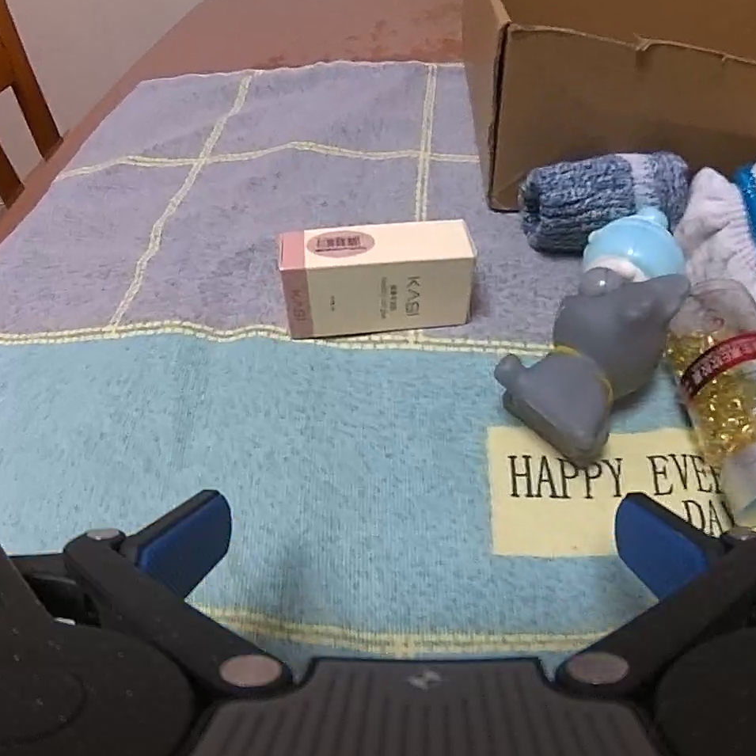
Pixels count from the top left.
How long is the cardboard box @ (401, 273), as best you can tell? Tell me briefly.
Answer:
The overall length of the cardboard box @ (401, 273) works out to 7.6 centimetres.
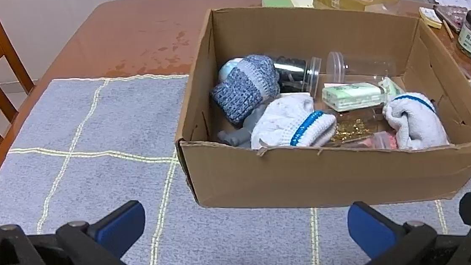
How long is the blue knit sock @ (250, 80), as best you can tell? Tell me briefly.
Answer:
The overall length of the blue knit sock @ (250, 80) works out to 7.3 centimetres.
